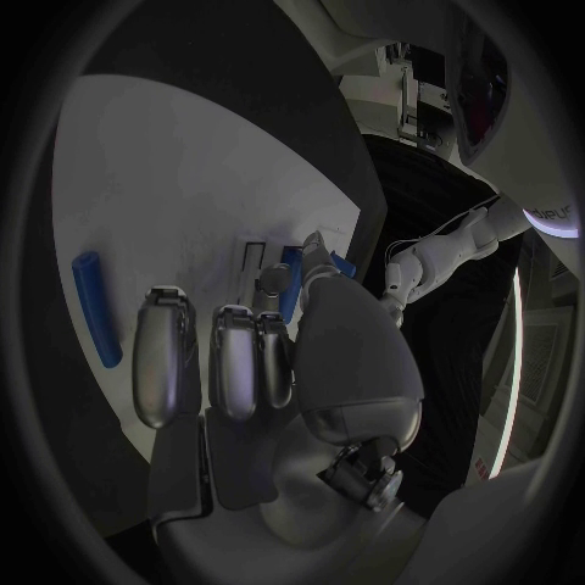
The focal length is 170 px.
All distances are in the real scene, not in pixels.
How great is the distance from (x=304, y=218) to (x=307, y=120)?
0.280 ft

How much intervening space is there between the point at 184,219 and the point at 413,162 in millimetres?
1549

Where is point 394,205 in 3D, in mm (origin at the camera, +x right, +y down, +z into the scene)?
(852, -558, 1091)

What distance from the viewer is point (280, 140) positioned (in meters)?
0.12

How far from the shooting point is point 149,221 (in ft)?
0.22

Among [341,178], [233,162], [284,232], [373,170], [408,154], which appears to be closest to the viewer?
[233,162]

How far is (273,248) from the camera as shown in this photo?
0.14 m

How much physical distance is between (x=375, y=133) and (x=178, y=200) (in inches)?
63.80

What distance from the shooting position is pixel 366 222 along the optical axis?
38.0 centimetres

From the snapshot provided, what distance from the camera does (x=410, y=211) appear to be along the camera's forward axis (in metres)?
1.03

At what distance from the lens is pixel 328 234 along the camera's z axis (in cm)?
23.1

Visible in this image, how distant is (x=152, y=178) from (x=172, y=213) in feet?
0.07

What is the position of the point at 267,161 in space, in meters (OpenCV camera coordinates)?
(-0.017, -0.083, 0.114)

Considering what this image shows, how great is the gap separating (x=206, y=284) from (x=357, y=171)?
0.916 ft

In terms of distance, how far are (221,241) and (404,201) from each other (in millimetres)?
1446

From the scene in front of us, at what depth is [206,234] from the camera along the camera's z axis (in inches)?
3.93

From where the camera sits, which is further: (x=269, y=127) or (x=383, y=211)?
(x=383, y=211)

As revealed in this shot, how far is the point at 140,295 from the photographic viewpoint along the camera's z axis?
0.249 ft

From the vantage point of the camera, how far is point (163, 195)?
6.9 cm

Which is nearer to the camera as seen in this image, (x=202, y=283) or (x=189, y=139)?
(x=189, y=139)

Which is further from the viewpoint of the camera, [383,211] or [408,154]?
[408,154]

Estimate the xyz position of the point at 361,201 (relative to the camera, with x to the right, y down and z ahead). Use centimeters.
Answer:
(15.3, -15.1, 30.5)

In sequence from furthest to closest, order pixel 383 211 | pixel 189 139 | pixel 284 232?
1. pixel 383 211
2. pixel 284 232
3. pixel 189 139
